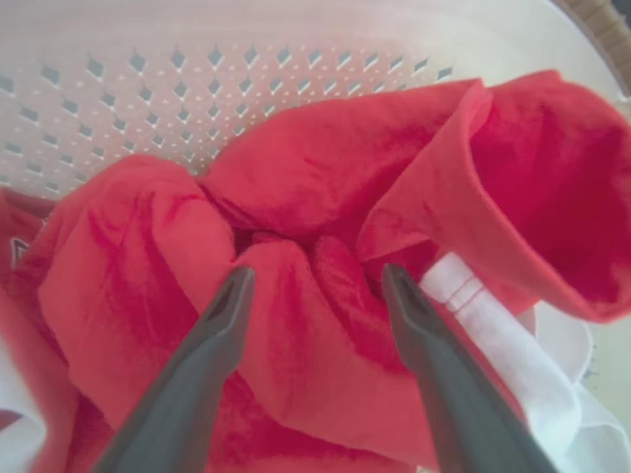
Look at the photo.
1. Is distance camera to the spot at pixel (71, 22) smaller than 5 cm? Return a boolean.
false
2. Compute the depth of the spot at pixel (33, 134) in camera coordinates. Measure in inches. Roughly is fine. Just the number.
5
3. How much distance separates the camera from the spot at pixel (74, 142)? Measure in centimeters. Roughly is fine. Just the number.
15
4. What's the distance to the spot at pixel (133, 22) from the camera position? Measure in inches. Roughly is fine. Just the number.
4
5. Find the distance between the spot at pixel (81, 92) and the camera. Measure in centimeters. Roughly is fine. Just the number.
13
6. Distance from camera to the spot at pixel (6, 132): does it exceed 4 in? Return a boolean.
true
